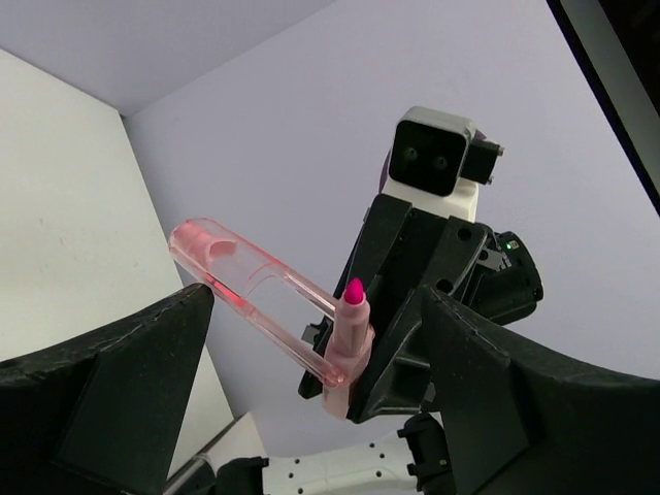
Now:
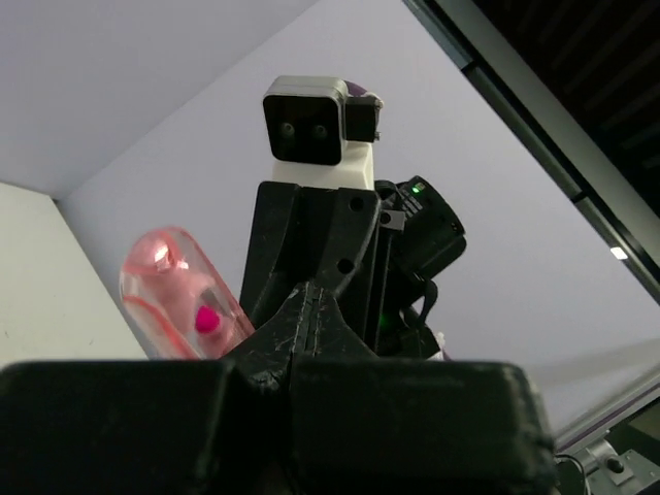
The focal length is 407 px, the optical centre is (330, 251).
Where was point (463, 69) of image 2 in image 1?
hidden
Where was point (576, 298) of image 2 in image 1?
[640, 330]
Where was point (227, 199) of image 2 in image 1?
[291, 149]
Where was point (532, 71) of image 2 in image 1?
[636, 72]
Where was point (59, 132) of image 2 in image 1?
[139, 46]
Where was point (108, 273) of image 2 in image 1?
[161, 200]
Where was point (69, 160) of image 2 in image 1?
[143, 77]
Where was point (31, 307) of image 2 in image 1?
[86, 219]
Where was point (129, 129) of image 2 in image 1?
[207, 56]
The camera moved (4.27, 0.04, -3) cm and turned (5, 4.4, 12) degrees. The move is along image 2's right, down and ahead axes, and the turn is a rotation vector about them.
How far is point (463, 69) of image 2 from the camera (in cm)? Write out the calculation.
In image 1: hidden, so can't triangulate
Depth ≈ 205.0 cm
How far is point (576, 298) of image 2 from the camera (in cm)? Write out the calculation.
In image 1: (640, 330)
Lens distortion: small
Corrected for the turn = (640, 330) rotated by (-5, -4.4, -12) degrees = (610, 301)
Disparity in x = 610 - 576 = 34 px
Pixels from centre = 610 - 330 = 280 px
Depth = (focal length · move right - pixels from centre · move ahead) / disparity = (407 · 4.27 - 280 · (-3)) / 34 = (1737.89 - (-840)) / 34 = 2577.89 / 34 = 75.8 cm
